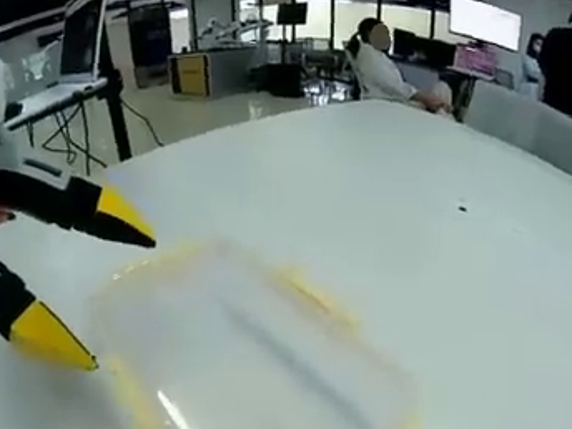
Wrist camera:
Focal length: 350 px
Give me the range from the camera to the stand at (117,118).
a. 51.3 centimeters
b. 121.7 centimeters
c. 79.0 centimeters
c. 79.0 centimeters
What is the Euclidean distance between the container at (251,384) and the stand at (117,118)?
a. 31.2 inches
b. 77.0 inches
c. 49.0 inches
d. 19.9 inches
a. 31.2 inches
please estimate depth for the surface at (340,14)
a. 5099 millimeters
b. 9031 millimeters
a. 5099 millimeters
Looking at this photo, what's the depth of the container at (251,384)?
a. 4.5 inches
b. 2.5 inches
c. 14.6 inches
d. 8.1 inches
d. 8.1 inches
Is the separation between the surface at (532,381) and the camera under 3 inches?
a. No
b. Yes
a. No
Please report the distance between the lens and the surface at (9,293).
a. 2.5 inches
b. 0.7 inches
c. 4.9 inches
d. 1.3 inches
c. 4.9 inches
